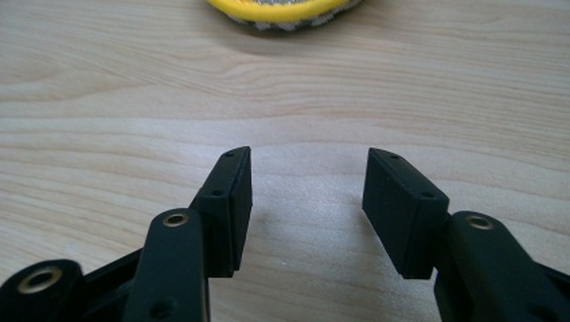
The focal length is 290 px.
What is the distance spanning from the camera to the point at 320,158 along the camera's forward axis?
0.423 ft

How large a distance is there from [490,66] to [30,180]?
0.756 feet

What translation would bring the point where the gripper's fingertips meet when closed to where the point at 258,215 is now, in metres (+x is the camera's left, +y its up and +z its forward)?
(0.019, -0.016, 0.006)

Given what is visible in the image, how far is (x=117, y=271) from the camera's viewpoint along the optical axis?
0.063 meters

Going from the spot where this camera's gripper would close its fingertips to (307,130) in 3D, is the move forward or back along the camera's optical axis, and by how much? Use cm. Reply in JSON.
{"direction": "forward", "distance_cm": 2.4}

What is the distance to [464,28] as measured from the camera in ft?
0.543

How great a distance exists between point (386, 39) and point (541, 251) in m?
0.122

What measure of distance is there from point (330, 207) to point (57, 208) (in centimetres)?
11.5

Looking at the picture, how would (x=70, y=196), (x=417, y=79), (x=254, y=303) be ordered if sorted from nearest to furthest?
(x=254, y=303), (x=70, y=196), (x=417, y=79)

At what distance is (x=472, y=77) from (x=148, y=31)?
18.6 centimetres

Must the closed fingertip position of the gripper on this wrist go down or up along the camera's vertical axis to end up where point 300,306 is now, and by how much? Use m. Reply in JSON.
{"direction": "down", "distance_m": 0.044}

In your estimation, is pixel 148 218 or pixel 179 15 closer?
pixel 148 218

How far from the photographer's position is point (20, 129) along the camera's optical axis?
14.5 cm

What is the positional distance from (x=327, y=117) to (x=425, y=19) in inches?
3.70

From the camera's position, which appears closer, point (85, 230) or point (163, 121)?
point (85, 230)

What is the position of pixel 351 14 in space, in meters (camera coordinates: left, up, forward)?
(-0.040, 0.089, 0.176)

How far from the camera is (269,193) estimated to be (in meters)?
0.122

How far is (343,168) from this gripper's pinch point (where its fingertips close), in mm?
22

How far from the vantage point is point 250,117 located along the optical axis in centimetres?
14.2

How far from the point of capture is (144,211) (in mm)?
121

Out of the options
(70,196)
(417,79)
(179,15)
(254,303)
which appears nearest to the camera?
(254,303)

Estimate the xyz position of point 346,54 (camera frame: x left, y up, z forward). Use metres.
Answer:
(-0.034, 0.058, 0.159)

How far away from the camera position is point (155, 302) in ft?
0.151

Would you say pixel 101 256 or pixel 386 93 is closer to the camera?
pixel 101 256

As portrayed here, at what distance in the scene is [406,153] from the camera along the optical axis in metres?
0.129

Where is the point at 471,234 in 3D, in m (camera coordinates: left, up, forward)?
(-0.040, -0.016, 0.062)

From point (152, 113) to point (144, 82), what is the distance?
0.024m
